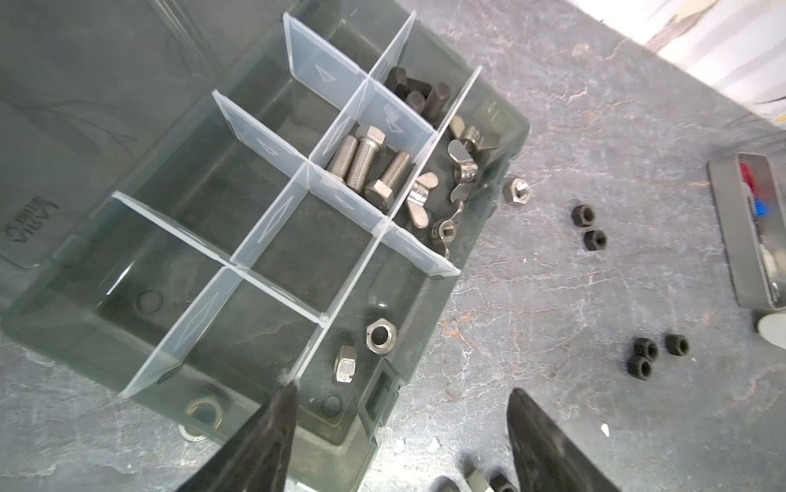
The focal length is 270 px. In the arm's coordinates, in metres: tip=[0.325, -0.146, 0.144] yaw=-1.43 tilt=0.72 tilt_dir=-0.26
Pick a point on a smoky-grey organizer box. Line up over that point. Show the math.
Smoky-grey organizer box: pixel (179, 264)
Spot straight below the gripper: (349, 347)
Error right in the picture ≈ -0.116 m
Error up in the picture ≈ 0.054 m
Picture right, in the arm's axes = (cos(yaw), sin(yaw)) = (cos(-1.43), sin(-1.43)) = (0.140, -0.990)
Picture up, in the arm's axes = (-sin(yaw), cos(yaw)) = (0.990, 0.140)
Move = error right × picture right + error up × picture up = -0.116 × (0.140, -0.990) + 0.054 × (0.990, 0.140) = (0.037, 0.122) m
Goal = tip + move = (0.325, -0.146) + (0.037, 0.122) = (0.362, -0.024) m
Distance to move = √(0.037² + 0.122²) = 0.127 m
Lined up already (within 0.02 m)? 0.127 ≥ 0.02, so no
